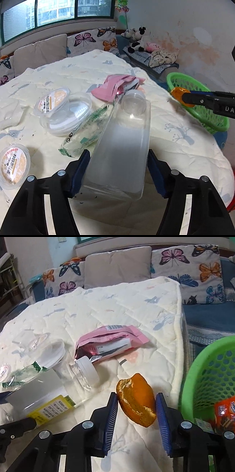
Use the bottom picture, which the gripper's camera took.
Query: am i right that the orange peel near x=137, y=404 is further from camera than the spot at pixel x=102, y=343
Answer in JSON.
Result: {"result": false}
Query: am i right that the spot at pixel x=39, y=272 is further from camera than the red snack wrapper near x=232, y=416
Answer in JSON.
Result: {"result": true}
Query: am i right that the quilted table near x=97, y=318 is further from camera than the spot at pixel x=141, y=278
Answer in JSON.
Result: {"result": false}
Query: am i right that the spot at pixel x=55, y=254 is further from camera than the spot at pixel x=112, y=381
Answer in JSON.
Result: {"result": true}
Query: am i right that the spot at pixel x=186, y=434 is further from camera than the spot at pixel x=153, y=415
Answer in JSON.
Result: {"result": false}
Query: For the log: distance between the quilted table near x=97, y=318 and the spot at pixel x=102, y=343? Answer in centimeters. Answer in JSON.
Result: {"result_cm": 15.0}
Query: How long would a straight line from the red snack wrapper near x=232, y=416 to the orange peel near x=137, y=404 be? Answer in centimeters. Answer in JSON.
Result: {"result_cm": 29.1}
